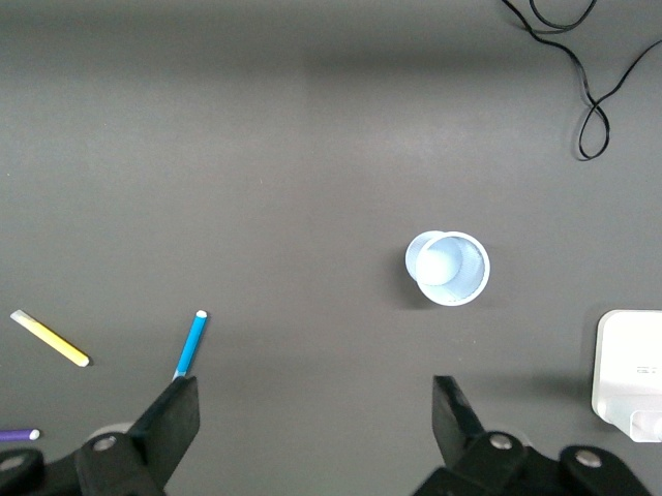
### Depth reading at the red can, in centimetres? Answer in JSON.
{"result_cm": null}

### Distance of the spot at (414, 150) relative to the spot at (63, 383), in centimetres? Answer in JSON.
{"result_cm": 63.9}

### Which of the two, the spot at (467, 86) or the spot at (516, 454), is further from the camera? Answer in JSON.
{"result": "spot at (467, 86)"}

